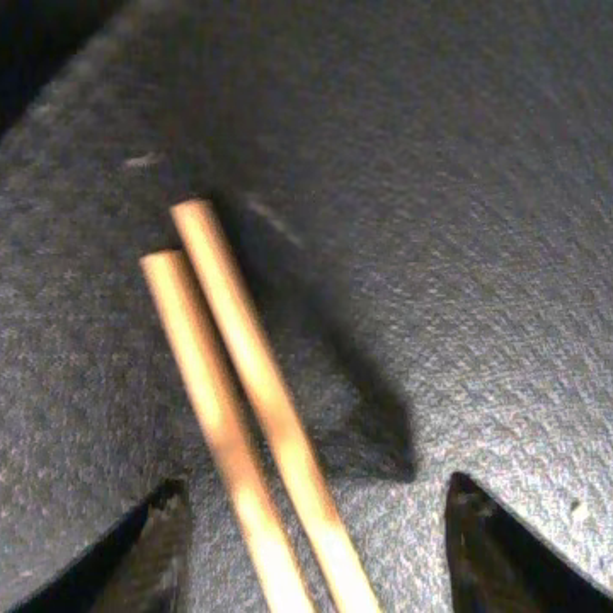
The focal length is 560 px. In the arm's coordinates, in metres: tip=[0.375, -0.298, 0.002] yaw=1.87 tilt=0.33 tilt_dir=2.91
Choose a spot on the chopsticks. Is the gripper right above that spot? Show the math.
Chopsticks: at (217, 368)
Going straight down, the gripper lands at: (318, 503)
Gap right in the image ≈ -0.017 m
Gap up in the image ≈ 0.024 m
Image right, in the arm's axes = (cos(yaw), sin(yaw)) = (cos(1.87), sin(1.87)) = (-0.295, 0.956)
Image up, in the arm's axes = (-sin(yaw), cos(yaw)) = (-0.956, -0.295)
Move = gap right × image right + gap up × image up = -0.017 × (-0.295, 0.956) + 0.024 × (-0.956, -0.295) = (-0.018, -0.023) m
Goal = tip + move = (0.375, -0.298) + (-0.018, -0.023) = (0.357, -0.321) m
Length of the move = √((-0.018)² + (-0.023)²) = 0.029 m
Lined up (within 0.02 m)? 0.029 ≥ 0.02, so no
